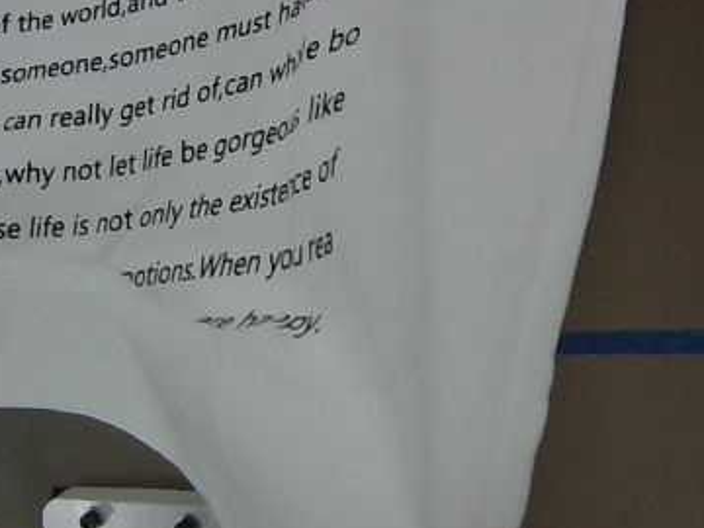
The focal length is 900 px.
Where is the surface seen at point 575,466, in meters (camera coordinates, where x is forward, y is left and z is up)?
(0.393, -0.095, -0.086)

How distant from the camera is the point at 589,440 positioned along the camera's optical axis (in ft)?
1.270

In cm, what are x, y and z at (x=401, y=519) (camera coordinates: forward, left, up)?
(19.2, -1.0, -5.2)

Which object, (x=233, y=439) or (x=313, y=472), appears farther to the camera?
(x=233, y=439)

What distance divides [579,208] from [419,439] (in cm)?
8.0

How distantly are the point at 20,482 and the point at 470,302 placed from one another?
35.5 centimetres

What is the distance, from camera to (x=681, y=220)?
13.60 inches

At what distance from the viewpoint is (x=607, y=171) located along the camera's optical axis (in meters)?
0.350

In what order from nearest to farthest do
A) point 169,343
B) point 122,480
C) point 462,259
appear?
point 462,259 < point 169,343 < point 122,480

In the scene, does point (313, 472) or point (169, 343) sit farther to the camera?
point (169, 343)

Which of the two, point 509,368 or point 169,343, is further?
point 169,343

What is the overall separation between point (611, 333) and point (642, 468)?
0.195ft

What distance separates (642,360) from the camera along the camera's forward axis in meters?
0.368

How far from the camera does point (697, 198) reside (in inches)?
13.43

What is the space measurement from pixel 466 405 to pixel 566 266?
0.050m

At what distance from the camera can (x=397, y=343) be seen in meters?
0.228

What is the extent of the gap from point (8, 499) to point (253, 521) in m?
0.330

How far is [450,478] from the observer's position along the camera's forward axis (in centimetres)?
19.6

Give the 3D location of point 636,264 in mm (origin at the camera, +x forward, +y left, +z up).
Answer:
(357, -112, 0)

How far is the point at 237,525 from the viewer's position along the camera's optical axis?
23.0cm

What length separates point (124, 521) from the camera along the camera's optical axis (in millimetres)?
458

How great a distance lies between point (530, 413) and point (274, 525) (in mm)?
63

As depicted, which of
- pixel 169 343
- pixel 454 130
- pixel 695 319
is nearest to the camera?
pixel 454 130
